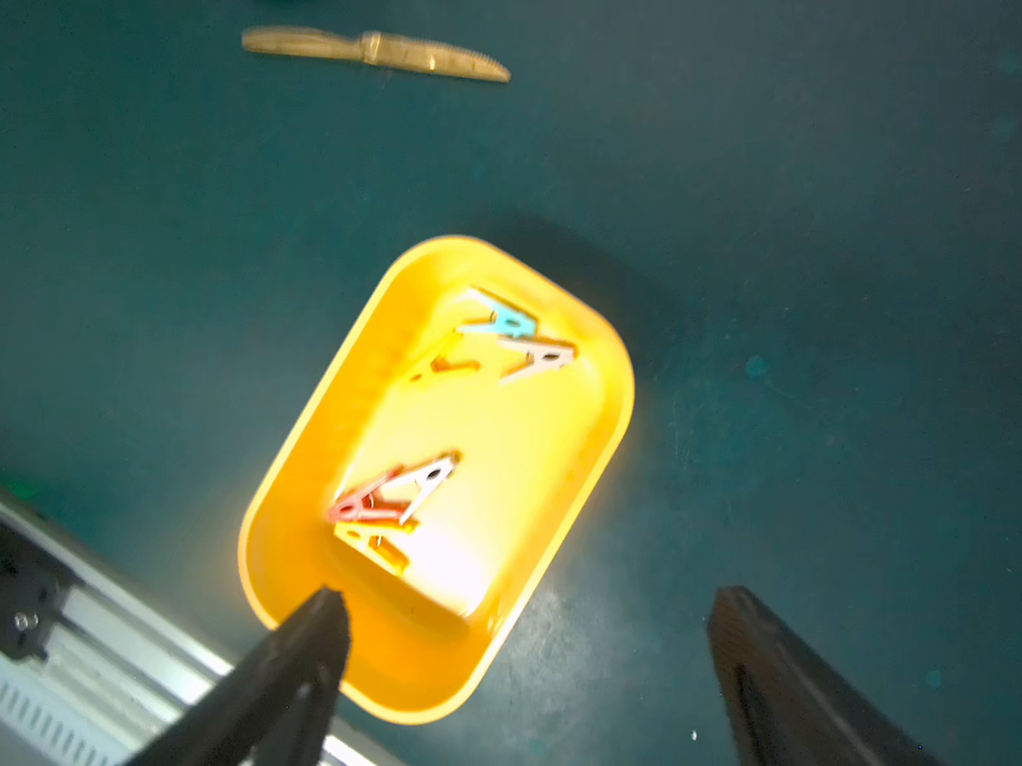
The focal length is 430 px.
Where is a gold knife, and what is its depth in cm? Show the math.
Pixel: (378, 49)
Edge pixels: (243, 33), (501, 64)
Size in the image = sqrt((501 - 243)^2 + (64 - 33)^2) = 260 px
Actual size ≈ 22.4 cm
Distance from the camera = focal length * actual size / size in the image = 430 * 22.4 / 260 = 37.0 cm
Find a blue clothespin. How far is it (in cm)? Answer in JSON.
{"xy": [510, 323], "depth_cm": 31.6}
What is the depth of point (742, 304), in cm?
30.5
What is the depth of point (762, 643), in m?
0.075
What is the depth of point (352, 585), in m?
0.307
